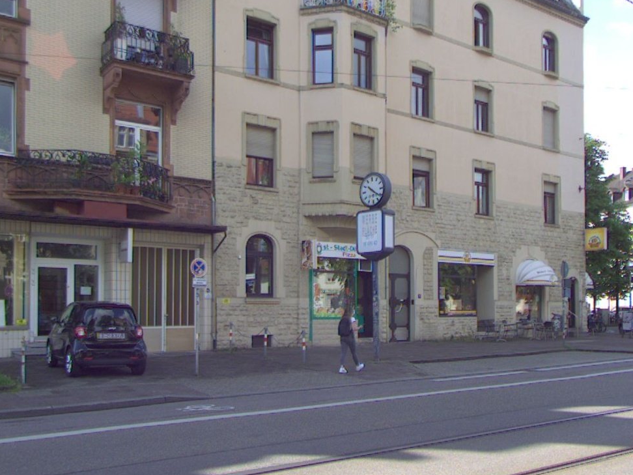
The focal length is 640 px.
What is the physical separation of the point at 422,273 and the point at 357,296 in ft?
10.3

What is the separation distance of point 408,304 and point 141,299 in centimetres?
1109

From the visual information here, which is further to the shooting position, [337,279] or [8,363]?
[337,279]

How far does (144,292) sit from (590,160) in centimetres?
3967

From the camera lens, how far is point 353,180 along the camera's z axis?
22347 millimetres

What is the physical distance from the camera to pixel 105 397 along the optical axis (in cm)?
1048

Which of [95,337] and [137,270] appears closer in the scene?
[95,337]

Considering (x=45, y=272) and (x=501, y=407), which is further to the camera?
(x=45, y=272)

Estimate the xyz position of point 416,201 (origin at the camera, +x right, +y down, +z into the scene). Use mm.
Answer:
(3969, -1360, 26218)

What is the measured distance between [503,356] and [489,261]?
8.95 metres

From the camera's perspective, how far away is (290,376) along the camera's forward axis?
46.5ft

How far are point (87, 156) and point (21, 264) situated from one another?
129 inches

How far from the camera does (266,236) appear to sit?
2142 cm

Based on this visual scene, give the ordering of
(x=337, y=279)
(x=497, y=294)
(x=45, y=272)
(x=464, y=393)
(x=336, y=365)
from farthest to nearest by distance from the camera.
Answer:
(x=497, y=294) > (x=337, y=279) > (x=45, y=272) > (x=336, y=365) > (x=464, y=393)

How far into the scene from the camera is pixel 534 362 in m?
19.0

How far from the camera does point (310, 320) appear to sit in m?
21.9

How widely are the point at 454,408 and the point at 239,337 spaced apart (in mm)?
11676

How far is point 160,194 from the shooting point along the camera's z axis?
18959 millimetres

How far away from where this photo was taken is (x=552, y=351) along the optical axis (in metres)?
21.9

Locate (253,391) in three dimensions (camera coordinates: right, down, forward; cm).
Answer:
(-121, 283, 1208)

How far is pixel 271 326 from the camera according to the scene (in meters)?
21.0

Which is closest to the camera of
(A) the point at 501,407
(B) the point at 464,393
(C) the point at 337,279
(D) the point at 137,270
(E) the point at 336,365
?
(A) the point at 501,407

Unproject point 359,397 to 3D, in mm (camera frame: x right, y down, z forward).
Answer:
(712, 2584, 10680)
